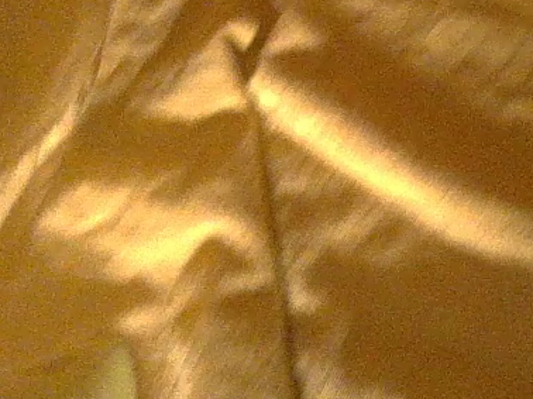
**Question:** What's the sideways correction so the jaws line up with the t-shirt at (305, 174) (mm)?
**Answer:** 10 mm to the left

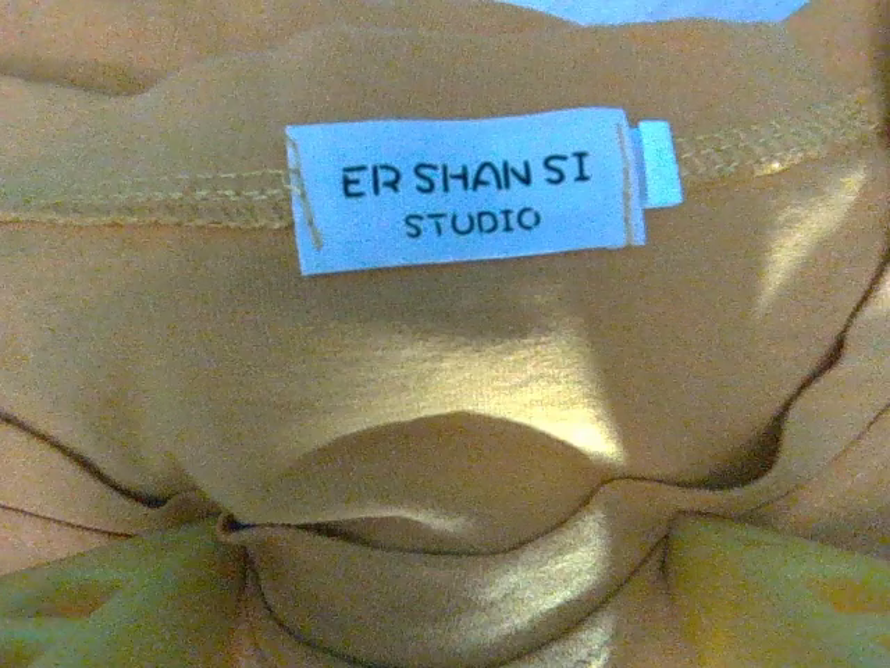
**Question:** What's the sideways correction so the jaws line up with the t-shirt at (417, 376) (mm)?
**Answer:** 6 mm to the left

